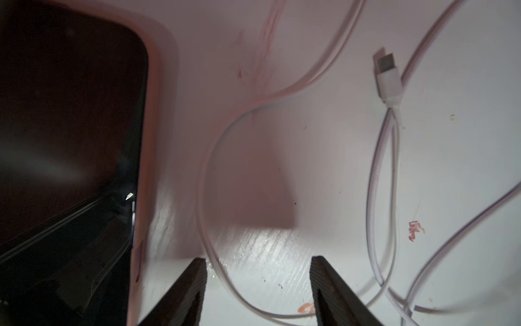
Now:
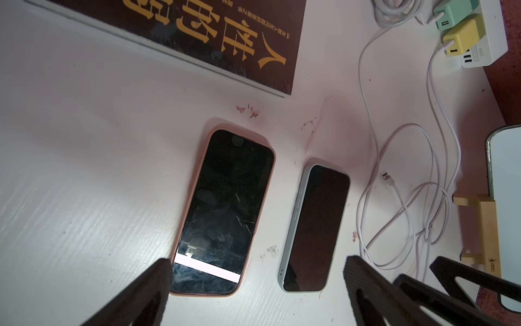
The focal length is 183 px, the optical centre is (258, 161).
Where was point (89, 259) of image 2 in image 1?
out of view
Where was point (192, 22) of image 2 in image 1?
out of view
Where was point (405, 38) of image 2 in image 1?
out of view
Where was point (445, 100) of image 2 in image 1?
out of view
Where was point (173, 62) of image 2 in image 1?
out of view
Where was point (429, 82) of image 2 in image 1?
out of view
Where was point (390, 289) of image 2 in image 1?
on the gripper
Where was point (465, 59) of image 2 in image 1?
out of view
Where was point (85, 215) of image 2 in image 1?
out of view
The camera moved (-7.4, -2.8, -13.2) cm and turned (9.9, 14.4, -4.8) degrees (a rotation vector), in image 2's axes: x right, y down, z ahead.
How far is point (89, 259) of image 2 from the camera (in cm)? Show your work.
Match in image 1: out of view, so can't triangulate
Depth by eye ≈ 14.6 cm
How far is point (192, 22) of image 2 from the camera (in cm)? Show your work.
Match in image 1: out of view, so can't triangulate
Depth by eye ≈ 15.3 cm
